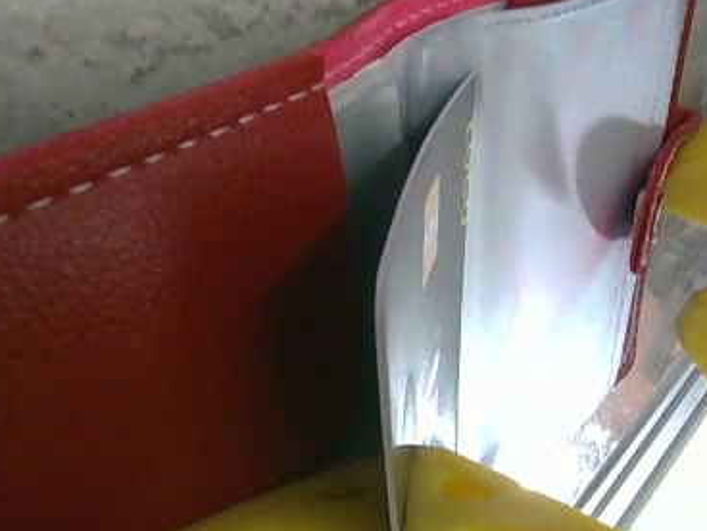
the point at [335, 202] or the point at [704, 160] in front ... The point at [335, 202].
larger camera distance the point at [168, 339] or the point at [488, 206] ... The point at [488, 206].
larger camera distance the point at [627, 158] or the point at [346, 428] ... The point at [627, 158].
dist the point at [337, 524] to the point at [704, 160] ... 11.8 centimeters.
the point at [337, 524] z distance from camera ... 7.3 centimeters.
